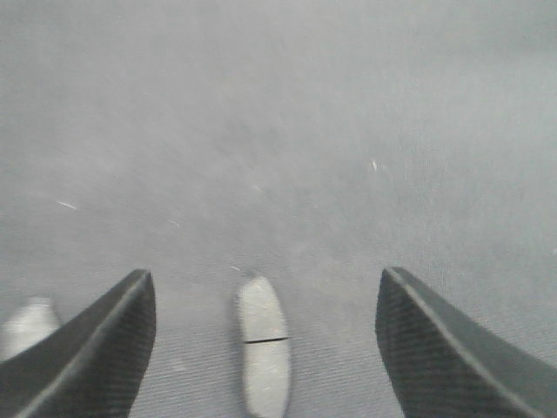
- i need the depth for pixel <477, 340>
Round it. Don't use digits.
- Three inches.
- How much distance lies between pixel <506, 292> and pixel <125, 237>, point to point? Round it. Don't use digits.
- Thirteen inches.
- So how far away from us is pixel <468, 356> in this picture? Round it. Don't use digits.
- Three inches.
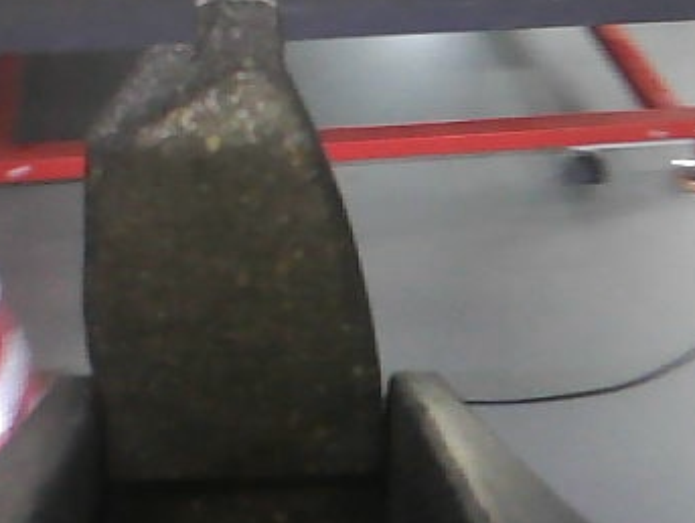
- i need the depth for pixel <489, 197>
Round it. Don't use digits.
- Seventy-four inches.
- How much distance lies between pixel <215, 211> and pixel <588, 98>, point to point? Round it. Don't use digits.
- Eighty-three inches.
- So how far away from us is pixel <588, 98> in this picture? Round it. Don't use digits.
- Eighty-four inches.
